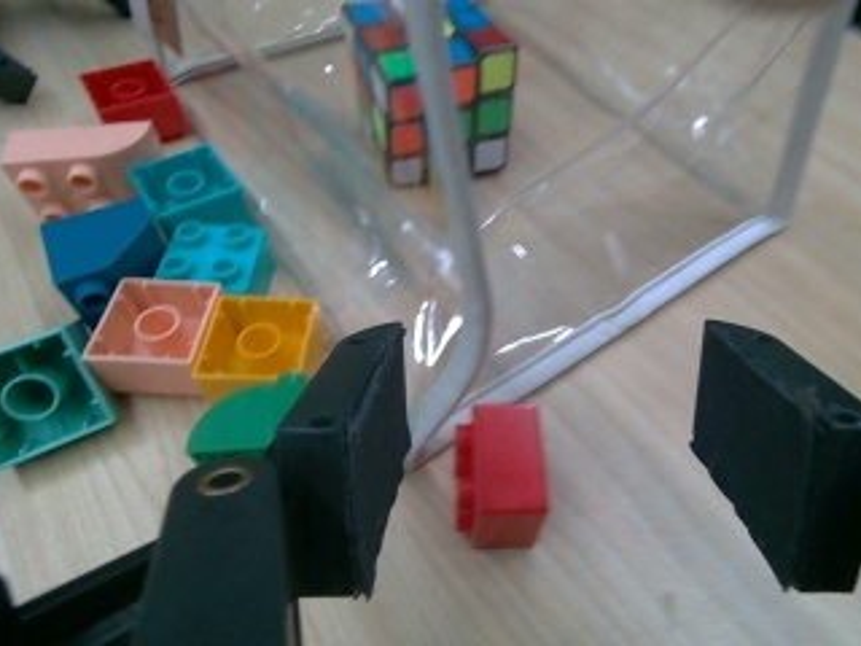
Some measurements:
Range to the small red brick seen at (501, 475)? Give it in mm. About 153 millimeters from the camera.
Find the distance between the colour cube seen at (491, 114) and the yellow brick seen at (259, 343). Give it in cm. My estimate is 13.3 centimeters.
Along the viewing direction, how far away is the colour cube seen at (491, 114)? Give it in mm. Close to 246 millimeters.
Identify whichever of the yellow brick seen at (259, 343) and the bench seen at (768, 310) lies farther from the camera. The more distant is the bench.
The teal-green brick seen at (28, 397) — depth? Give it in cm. Roughly 17.2 centimeters from the viewpoint.
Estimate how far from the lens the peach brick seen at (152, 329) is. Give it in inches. Approximately 7.3 inches.
